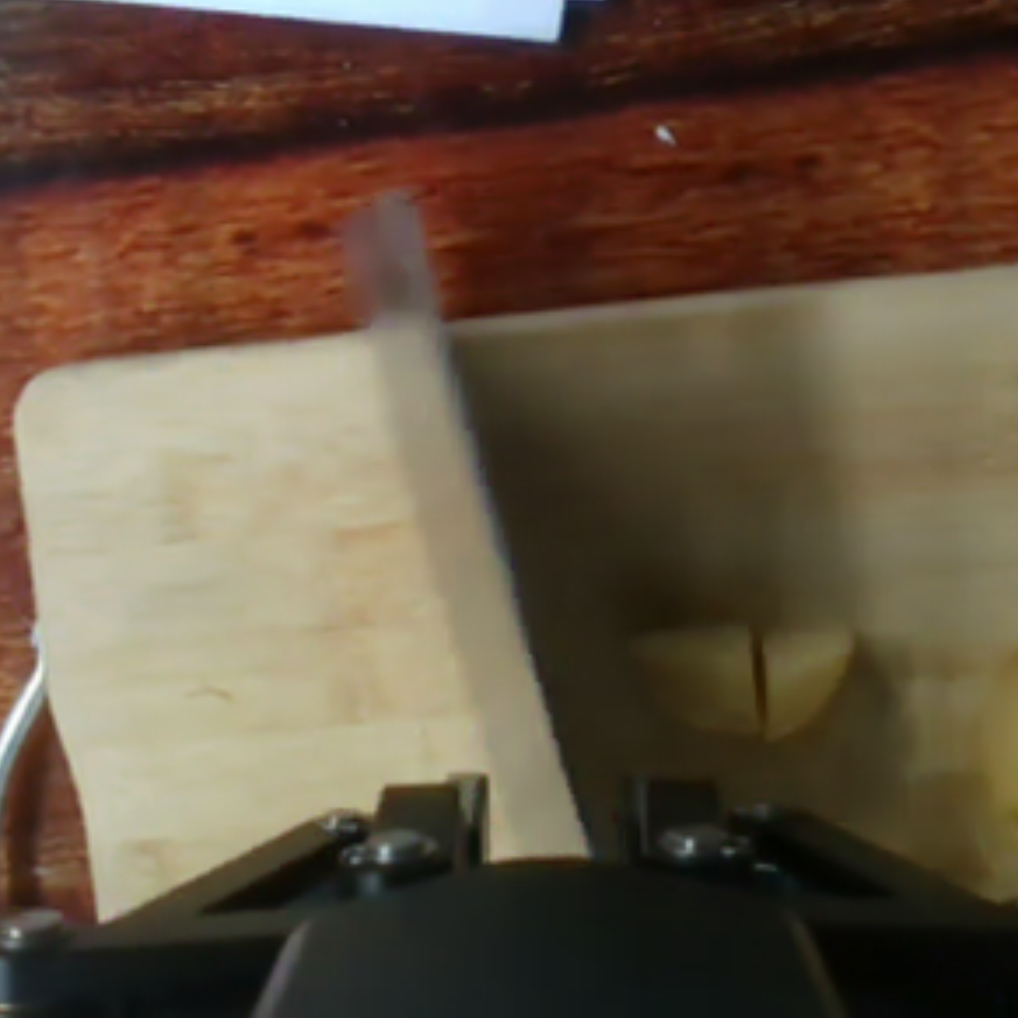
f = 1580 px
how wide the chunks is?
[A] 3.9cm
[B] 2.2cm
[B] 2.2cm
Need the chunks's length.
[A] 2.0cm
[B] 3.8cm
[C] 13.7cm
[D] 7.2cm
[B] 3.8cm
What is the distance between the camera and the blade?
[A] 31.5cm
[B] 65.8cm
[A] 31.5cm
Looking at this photo, what's the depth of the chunks?
[A] 30.6cm
[B] 100.2cm
[C] 55.4cm
[D] 16.9cm
[A] 30.6cm
